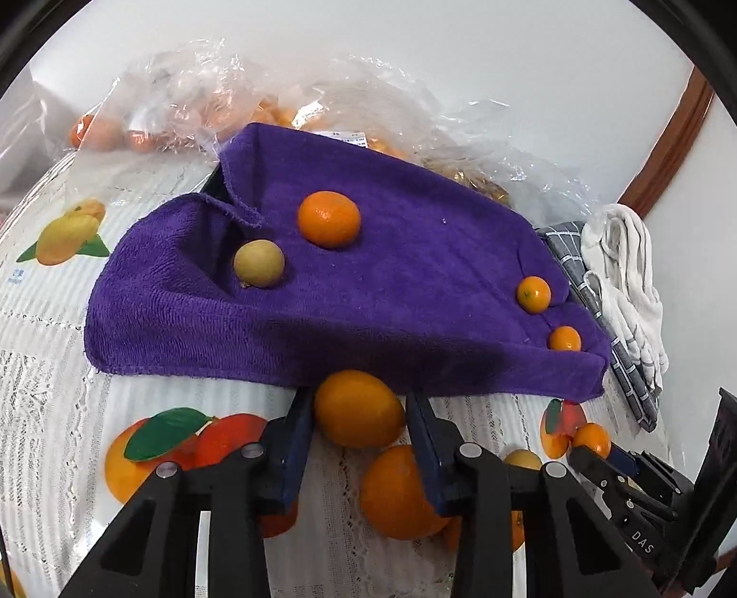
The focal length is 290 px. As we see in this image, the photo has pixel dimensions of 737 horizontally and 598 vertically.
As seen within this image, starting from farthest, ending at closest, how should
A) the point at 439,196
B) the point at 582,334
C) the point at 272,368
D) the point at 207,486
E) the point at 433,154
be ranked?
the point at 433,154
the point at 439,196
the point at 582,334
the point at 272,368
the point at 207,486

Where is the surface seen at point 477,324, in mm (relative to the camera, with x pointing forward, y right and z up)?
(200, 78, -17)

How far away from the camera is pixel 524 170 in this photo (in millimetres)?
297

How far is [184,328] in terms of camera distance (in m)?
0.09

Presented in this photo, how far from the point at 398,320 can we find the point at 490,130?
0.984 feet

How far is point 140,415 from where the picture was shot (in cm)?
8.7

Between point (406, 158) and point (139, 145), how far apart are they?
0.28 metres

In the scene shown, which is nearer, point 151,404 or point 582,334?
point 151,404

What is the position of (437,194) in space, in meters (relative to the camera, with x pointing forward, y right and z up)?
(0.286, 0.072, 0.109)

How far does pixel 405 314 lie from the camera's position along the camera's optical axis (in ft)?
0.57

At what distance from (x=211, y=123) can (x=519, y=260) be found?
13.66 inches

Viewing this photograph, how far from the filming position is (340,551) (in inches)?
3.32

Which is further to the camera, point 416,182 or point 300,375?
point 416,182

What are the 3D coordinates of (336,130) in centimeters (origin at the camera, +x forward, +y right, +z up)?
(26.6, -3.2, 17.5)

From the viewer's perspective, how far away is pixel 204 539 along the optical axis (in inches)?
2.67

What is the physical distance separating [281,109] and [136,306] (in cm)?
24.4

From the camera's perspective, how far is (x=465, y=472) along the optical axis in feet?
0.22

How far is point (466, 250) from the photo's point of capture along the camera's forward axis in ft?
0.87

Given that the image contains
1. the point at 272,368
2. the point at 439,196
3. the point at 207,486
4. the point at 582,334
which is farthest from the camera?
the point at 439,196

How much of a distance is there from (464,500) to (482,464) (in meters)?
0.01

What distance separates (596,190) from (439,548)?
683 millimetres

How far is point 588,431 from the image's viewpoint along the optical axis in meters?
0.16

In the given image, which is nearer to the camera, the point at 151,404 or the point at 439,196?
the point at 151,404
